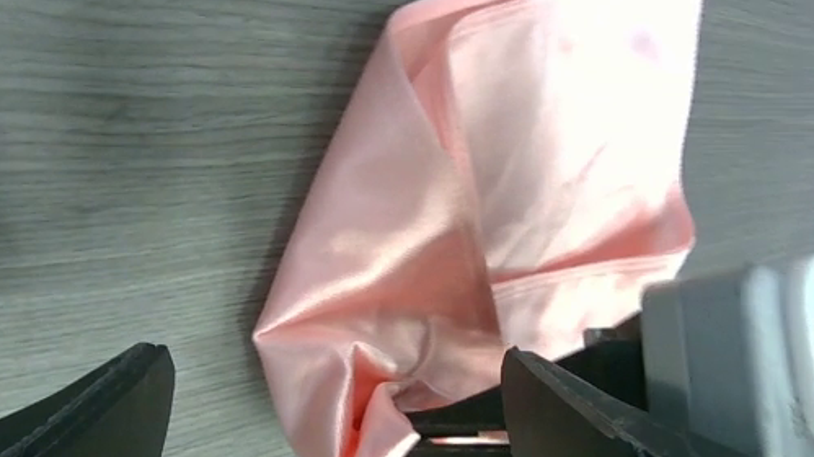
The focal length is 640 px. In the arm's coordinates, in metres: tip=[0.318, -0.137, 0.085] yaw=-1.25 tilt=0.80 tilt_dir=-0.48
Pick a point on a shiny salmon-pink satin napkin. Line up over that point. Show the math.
Shiny salmon-pink satin napkin: at (496, 206)
Going straight down, the gripper lands at: (201, 276)
Gap right in the picture ≈ 0.138 m
Gap up in the picture ≈ 0.004 m
Picture right, in the arm's axes = (cos(yaw), sin(yaw)) = (cos(-1.25), sin(-1.25)) = (0.315, -0.949)
Picture up, in the arm's axes = (-sin(yaw), cos(yaw)) = (0.949, 0.315)
Move = gap right × picture right + gap up × picture up = 0.138 × (0.315, -0.949) + 0.004 × (0.949, 0.315) = (0.047, -0.130) m
Goal = tip + move = (0.318, -0.137) + (0.047, -0.130) = (0.365, -0.267) m
Length of the move = √(0.047² + (-0.130)²) = 0.138 m
Lined up already (within 0.02 m)? 0.138 ≥ 0.02, so no
